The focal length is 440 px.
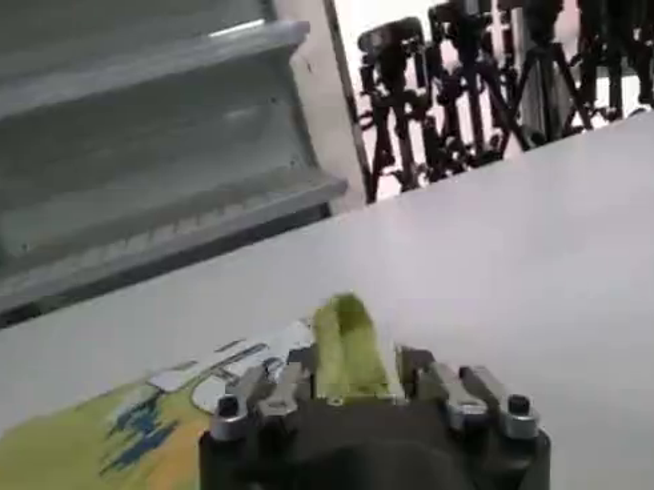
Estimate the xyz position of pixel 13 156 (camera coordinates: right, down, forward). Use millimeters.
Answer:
(-827, -234, 1167)

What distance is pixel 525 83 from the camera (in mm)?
1434

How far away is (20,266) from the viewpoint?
109.2 cm

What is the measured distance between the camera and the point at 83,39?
3.867ft

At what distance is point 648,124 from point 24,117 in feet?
4.534

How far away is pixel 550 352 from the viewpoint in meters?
0.262

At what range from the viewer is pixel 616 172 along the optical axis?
0.513m

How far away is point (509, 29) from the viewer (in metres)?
1.461

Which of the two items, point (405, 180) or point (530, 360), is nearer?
point (530, 360)

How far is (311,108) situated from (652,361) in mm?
1257

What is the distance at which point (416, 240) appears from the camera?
47.1 centimetres

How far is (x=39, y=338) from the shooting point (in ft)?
1.582

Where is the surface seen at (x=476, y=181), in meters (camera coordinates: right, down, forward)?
(0.207, -0.087, 0.608)

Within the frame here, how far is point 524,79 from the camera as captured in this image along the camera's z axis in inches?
56.04

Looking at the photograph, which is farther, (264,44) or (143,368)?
(264,44)

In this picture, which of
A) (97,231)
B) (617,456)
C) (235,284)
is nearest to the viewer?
(617,456)

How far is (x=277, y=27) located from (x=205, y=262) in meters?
0.632

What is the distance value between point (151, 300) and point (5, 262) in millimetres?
913

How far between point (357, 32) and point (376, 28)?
40.5 cm

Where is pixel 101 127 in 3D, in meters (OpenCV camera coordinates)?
(-0.617, -0.323, 1.212)

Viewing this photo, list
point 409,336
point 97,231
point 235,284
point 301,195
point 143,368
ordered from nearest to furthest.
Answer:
point 409,336
point 143,368
point 235,284
point 301,195
point 97,231

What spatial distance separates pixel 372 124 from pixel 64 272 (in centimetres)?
91.5

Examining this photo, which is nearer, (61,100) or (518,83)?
(61,100)
